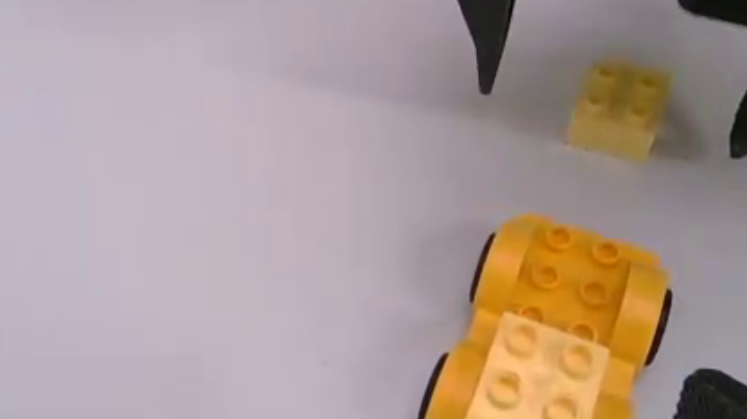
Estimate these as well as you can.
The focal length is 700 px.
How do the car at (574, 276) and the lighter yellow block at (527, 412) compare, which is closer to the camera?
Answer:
The lighter yellow block.
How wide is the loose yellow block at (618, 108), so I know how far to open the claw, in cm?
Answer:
3.2 centimetres.
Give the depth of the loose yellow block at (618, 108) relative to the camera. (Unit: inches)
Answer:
10.8 inches.
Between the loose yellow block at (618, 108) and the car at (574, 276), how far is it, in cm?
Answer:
8.0 centimetres.
